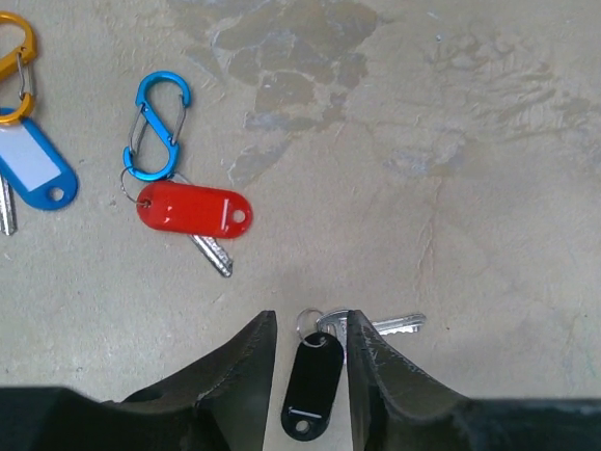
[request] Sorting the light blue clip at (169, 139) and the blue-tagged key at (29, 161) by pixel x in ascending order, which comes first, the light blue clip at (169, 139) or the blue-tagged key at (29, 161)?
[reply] the blue-tagged key
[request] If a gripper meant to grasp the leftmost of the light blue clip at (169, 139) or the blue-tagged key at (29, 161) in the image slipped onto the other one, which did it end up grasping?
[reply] the light blue clip
